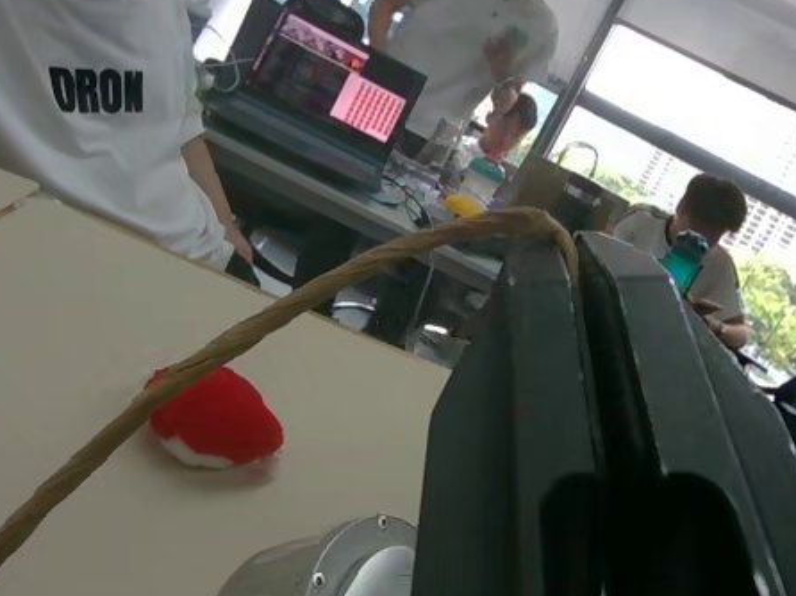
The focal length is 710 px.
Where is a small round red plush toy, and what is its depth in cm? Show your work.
Location: (202, 438)
Edge pixels: (176, 458), (263, 399)
Size in the image = √((263 - 176)² + (458 - 399)²) = 105 px
Real size ≈ 5.6 cm
Depth = focal length · real size / size in the image = 710 · 5.6 / 105 = 37.9 cm
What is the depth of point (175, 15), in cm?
94.1
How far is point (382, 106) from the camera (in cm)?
141.8
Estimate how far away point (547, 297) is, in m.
0.073
